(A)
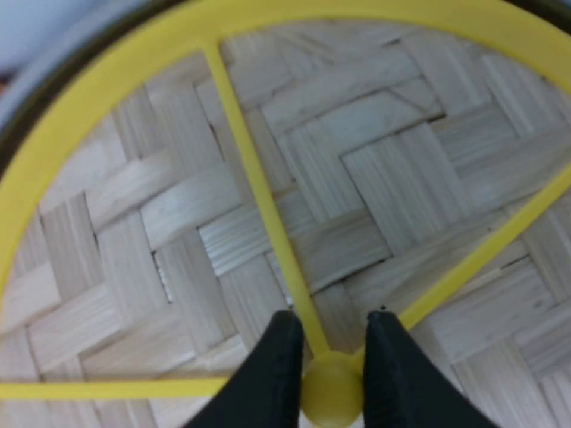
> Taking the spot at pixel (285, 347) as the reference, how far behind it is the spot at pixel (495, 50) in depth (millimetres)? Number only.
32
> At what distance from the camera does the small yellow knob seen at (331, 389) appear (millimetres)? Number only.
105
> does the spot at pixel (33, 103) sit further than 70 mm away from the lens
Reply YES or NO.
YES.
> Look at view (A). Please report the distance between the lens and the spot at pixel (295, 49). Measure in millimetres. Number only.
137
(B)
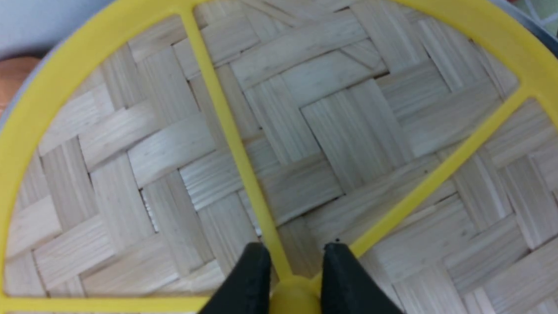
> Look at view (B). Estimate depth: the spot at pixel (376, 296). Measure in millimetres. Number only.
88
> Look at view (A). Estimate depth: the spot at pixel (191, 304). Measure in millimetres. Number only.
131
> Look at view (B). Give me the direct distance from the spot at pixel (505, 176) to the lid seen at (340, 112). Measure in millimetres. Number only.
50
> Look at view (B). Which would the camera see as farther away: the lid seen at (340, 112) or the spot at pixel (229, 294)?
lid seen at (340, 112)
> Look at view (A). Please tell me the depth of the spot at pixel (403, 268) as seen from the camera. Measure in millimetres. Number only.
123
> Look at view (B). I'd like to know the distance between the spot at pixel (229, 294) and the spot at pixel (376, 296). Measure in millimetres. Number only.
29
